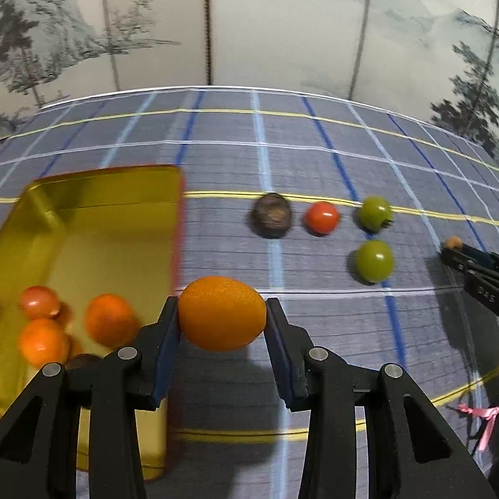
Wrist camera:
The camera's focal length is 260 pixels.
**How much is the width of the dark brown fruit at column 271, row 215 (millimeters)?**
38 mm, roughly.

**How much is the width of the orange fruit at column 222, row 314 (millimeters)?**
37 mm, roughly.

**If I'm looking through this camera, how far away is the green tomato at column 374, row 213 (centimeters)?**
The green tomato at column 374, row 213 sits about 21.7 cm away.

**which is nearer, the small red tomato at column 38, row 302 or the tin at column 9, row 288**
It's the small red tomato.

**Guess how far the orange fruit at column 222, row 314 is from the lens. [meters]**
It's 0.100 m away.

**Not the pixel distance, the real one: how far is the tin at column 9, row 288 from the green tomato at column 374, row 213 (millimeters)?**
Somewhere around 360 mm.

